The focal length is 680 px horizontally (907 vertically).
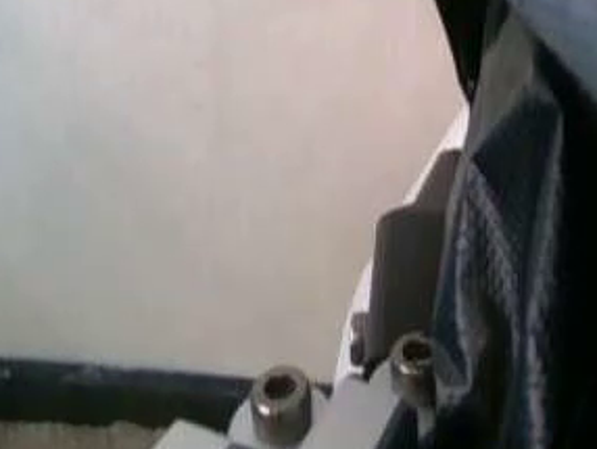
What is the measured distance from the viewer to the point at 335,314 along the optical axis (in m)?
0.48

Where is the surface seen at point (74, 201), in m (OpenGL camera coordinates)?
(-0.132, 0.011, -0.437)

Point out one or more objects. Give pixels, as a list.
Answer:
- film [527,297]

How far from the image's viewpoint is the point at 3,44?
379mm

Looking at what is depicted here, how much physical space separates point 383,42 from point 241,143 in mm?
97

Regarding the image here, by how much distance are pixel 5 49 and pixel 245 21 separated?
0.415 feet

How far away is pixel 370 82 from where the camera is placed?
0.37 m

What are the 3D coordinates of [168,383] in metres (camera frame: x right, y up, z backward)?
(-0.092, -0.087, -0.524)

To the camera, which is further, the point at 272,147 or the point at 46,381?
the point at 46,381

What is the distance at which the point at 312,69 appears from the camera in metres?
0.37

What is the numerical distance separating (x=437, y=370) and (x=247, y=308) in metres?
0.39

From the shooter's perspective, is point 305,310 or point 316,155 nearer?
point 316,155

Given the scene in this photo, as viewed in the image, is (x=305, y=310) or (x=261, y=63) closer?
(x=261, y=63)

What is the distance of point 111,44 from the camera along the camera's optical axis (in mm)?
372

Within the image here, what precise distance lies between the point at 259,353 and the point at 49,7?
232 millimetres

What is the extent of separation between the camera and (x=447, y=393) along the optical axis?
0.09 meters

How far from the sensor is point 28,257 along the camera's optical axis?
1.534 ft

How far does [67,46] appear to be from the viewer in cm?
37.6
